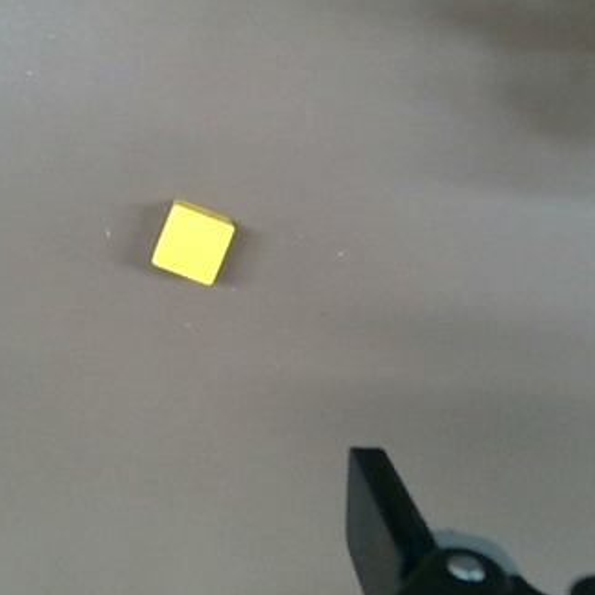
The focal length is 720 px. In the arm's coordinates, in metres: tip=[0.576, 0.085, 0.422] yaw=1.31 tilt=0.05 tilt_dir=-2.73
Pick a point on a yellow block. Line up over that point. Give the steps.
Yellow block: at (198, 234)
Spot straight below the gripper: (189, 246)
Gap right in the image ≈ 0.006 m
Gap up in the image ≈ 0.008 m
Image right, in the arm's axes = (cos(yaw), sin(yaw)) = (cos(1.31), sin(1.31)) = (0.258, 0.966)
Image up, in the arm's axes = (-sin(yaw), cos(yaw)) = (-0.966, 0.258)
Move = gap right × image right + gap up × image up = 0.006 × (0.258, 0.966) + 0.008 × (-0.966, 0.258) = (-0.006, 0.008) m
New position = tip + move = (0.576, 0.085) + (-0.006, 0.008) = (0.570, 0.093) m
Distance to move = √((-0.006)² + 0.008²) = 0.010 m
Already lined up (within 0.02 m)? 0.010 < 0.02, so yes
